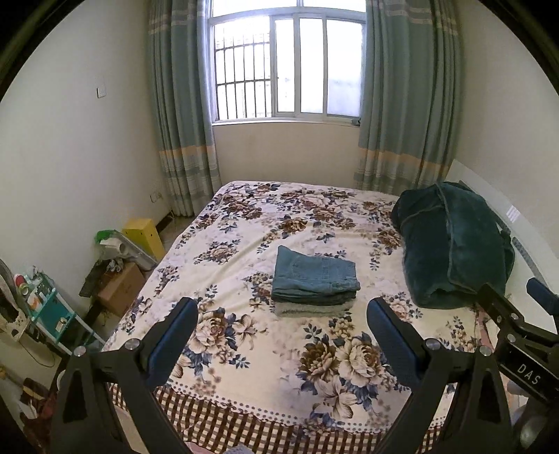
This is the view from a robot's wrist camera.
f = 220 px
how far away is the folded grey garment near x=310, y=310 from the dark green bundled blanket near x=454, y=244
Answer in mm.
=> 671 mm.
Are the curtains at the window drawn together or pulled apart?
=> Pulled apart
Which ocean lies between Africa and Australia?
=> The Indian Ocean lies between Africa and Australia.
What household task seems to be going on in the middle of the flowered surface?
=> Folding cloth or clothes
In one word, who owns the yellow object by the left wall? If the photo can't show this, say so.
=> Unknown
